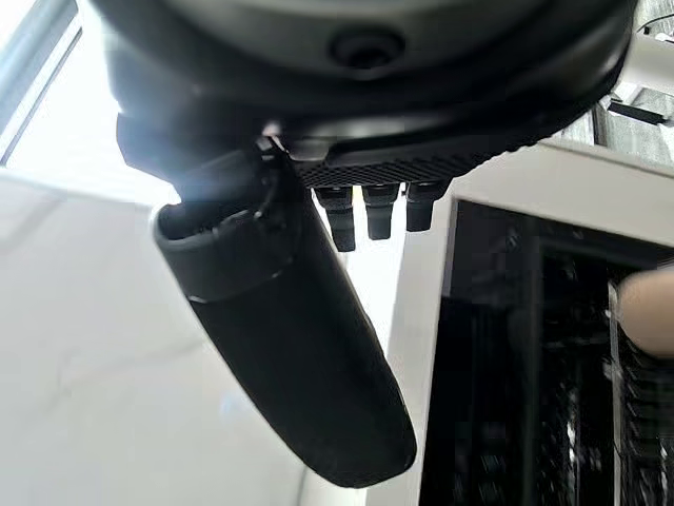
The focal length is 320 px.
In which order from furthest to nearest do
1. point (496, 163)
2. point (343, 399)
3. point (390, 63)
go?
point (496, 163) > point (343, 399) > point (390, 63)

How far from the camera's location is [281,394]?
0.237 ft

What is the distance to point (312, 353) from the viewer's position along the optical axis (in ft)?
0.224

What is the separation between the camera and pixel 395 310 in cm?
28.1

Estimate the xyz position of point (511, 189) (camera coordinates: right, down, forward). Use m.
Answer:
(0.188, -0.081, 0.345)

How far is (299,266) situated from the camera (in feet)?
0.199

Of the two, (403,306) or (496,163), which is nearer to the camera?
(403,306)

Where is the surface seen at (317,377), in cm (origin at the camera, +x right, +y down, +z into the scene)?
(-0.5, 2.6, 7.2)

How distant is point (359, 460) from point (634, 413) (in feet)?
1.133

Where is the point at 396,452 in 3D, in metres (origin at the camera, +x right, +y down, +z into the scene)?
(0.017, 0.056, 0.095)

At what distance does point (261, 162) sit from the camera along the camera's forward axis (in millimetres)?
57

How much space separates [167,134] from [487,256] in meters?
0.318

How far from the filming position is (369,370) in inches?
3.07

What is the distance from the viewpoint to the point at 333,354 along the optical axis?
70 mm

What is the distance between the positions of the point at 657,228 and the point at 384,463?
17.30 inches

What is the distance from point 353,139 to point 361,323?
0.041 meters

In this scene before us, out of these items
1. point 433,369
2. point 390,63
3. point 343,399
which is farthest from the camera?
point 433,369

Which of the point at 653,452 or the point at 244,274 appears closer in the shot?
the point at 244,274

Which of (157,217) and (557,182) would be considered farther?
(557,182)

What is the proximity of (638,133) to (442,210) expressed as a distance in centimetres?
98.2

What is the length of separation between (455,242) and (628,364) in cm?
20.0

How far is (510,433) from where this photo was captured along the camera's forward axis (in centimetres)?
27.3

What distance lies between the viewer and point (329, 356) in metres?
0.070
